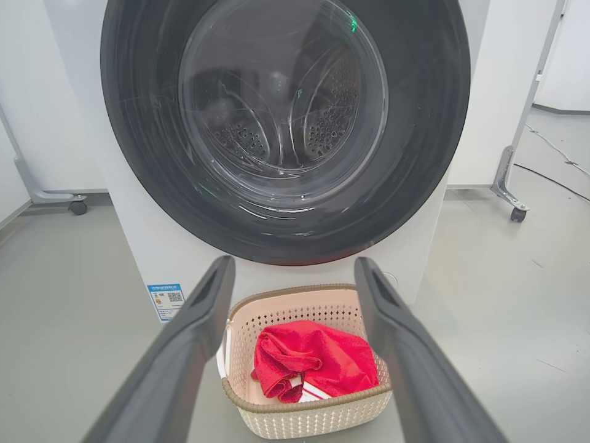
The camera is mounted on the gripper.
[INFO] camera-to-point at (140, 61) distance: 396 millimeters
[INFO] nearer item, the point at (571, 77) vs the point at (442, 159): the point at (442, 159)
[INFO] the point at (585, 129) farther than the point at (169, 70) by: 1871 millimeters
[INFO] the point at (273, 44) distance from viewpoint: 430 millimeters
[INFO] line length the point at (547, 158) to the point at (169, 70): 2064 millimeters
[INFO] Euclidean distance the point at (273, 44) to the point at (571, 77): 3473 millimeters
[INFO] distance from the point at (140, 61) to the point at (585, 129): 3215 millimeters
